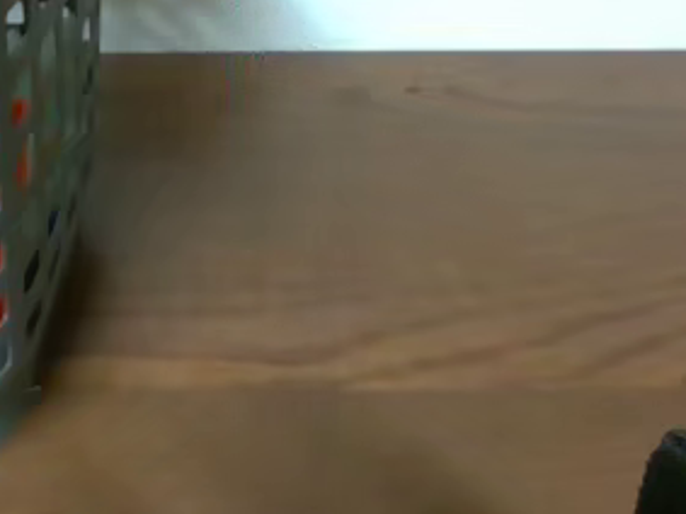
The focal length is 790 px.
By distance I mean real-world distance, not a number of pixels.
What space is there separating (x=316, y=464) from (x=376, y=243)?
14.6 centimetres

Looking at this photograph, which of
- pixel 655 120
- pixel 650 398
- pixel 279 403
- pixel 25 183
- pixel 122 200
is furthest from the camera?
pixel 655 120

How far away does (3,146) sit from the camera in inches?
8.45

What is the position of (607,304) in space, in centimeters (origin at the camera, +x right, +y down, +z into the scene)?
(12.2, 2.2, 39.8)

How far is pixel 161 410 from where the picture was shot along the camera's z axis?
1.039ft

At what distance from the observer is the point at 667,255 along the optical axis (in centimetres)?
43.5

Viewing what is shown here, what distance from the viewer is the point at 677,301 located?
405mm

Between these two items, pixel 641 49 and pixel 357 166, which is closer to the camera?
pixel 357 166

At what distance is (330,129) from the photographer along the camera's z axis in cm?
51.6

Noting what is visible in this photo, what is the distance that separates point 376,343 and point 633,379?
0.108 meters

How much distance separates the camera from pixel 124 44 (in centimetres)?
59.5

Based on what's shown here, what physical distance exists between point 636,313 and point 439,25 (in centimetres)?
31.1

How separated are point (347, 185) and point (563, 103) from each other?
191 millimetres

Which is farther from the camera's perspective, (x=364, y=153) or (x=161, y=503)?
(x=364, y=153)

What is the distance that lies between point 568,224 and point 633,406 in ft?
0.421

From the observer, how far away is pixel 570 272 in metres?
0.417

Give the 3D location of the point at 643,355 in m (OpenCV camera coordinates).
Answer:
(0.129, 0.042, 0.373)

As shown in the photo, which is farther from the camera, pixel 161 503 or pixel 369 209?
pixel 369 209

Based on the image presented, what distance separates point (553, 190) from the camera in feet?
1.563

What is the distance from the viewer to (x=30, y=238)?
26.0 cm

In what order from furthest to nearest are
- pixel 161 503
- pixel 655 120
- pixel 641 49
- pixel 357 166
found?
pixel 641 49
pixel 655 120
pixel 357 166
pixel 161 503

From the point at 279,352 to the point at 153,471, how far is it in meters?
0.081

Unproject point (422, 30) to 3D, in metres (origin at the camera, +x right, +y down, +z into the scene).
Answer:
(0.060, -0.176, 0.622)
